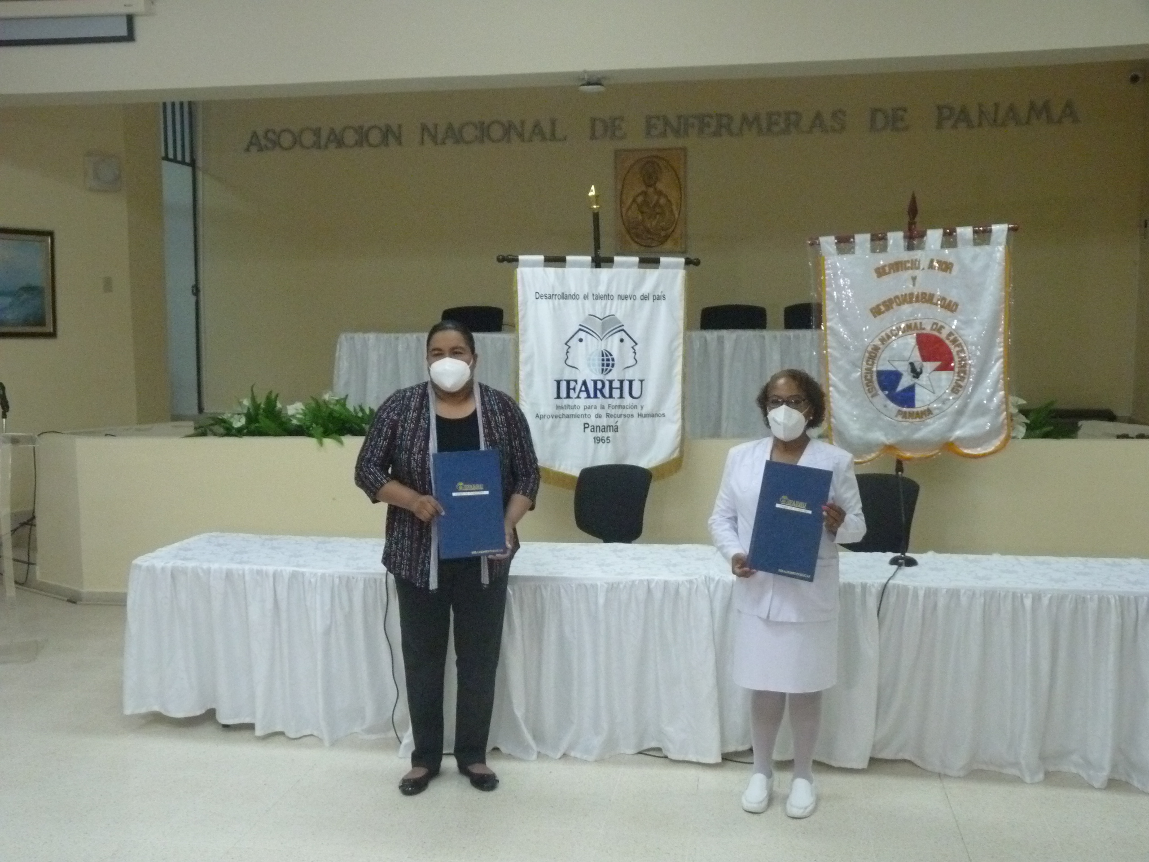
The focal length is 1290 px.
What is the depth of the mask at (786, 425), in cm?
436.7
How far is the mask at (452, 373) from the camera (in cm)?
453.1
